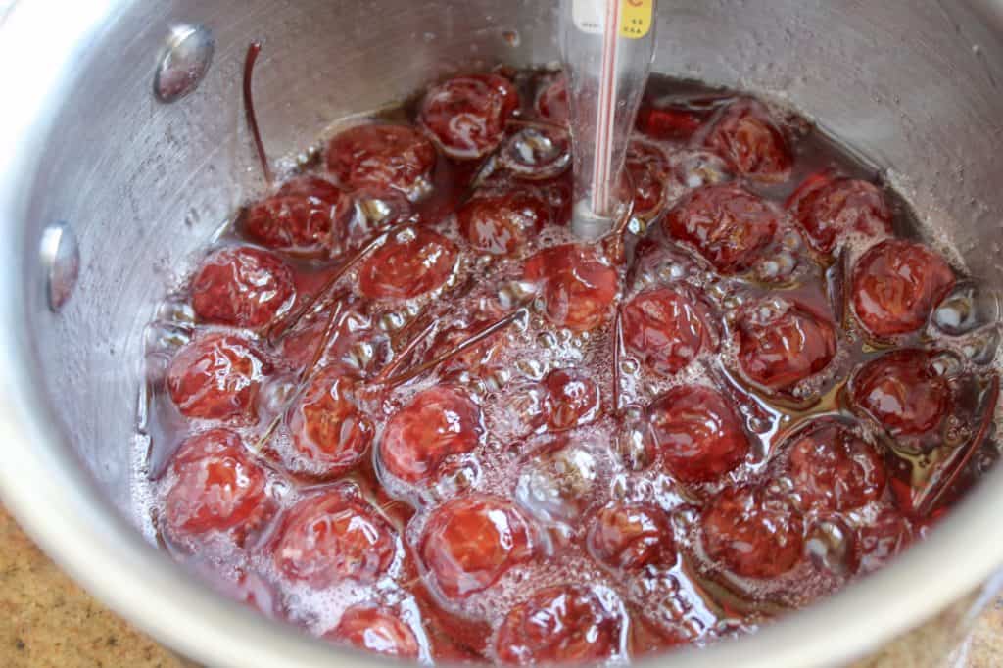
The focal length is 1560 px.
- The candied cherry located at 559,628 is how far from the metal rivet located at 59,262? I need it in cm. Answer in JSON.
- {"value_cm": 10.3}
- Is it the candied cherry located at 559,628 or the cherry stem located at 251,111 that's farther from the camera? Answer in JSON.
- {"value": "cherry stem"}
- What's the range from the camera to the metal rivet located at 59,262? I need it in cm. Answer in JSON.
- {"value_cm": 26.1}
